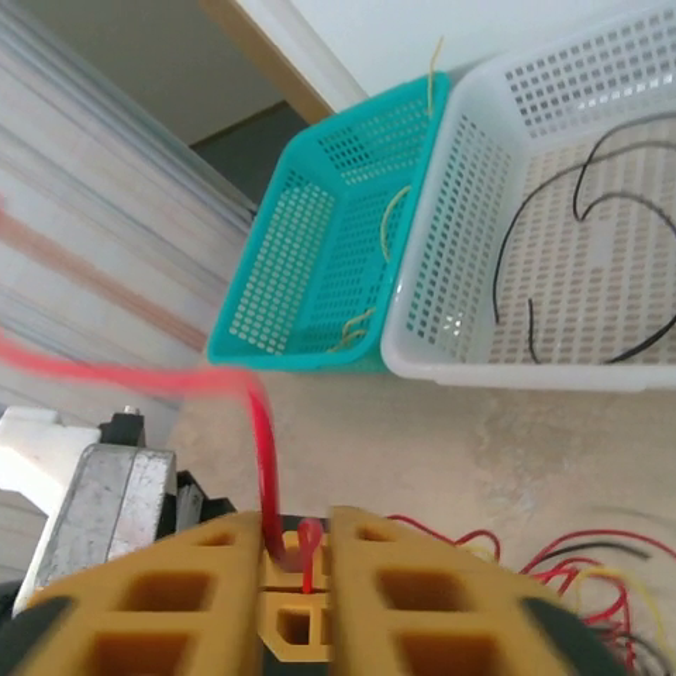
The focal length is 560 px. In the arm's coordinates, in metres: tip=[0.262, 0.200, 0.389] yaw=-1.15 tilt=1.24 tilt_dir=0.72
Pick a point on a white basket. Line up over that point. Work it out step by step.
White basket: at (551, 371)
Where the gripper would land: right of the picture
Offset right in the picture ≈ -0.010 m
Offset up in the picture ≈ 0.175 m
Picture right, in the arm's axes = (cos(yaw), sin(yaw)) = (cos(-1.15), sin(-1.15)) = (0.408, -0.913)
Picture up, in the arm's axes = (-sin(yaw), cos(yaw)) = (0.913, 0.408)
Move = offset right · picture right + offset up · picture up = -0.010 · (0.408, -0.913) + 0.175 · (0.913, 0.408) = (0.156, 0.081) m
Goal = tip + move = (0.262, 0.200) + (0.156, 0.081) = (0.418, 0.281) m
Length of the move = √(0.156² + 0.081²) = 0.176 m
Already lined up (within 0.02 m)? 0.176 ≥ 0.02, so no
